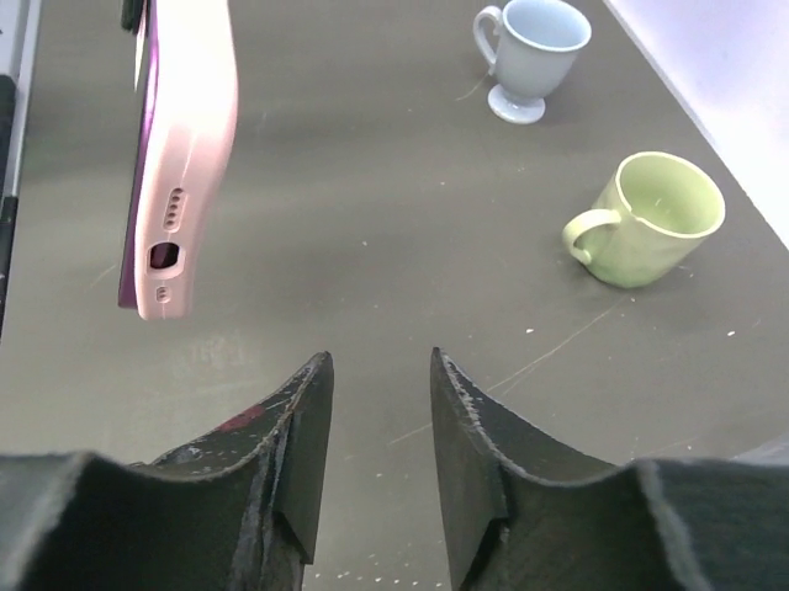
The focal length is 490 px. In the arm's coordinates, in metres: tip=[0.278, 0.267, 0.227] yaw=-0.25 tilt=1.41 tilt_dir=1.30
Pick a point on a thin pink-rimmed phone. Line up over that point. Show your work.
Thin pink-rimmed phone: at (185, 73)
Going straight down, the gripper lands at: (345, 484)
Offset right in the image ≈ -0.042 m
Offset up in the image ≈ 0.010 m
Image right, in the arm's axes = (cos(yaw), sin(yaw)) = (cos(-0.25), sin(-0.25)) = (0.969, -0.247)
Image up, in the arm's axes = (-sin(yaw), cos(yaw)) = (0.247, 0.969)
Move = offset right × image right + offset up × image up = -0.042 × (0.969, -0.247) + 0.010 × (0.247, 0.969) = (-0.038, 0.020) m
Target = tip + move = (0.278, 0.267) + (-0.038, 0.020) = (0.240, 0.287) m
Distance to move = √((-0.038)² + 0.020²) = 0.043 m
Already lined up (within 0.02 m)? 0.043 ≥ 0.02, so no
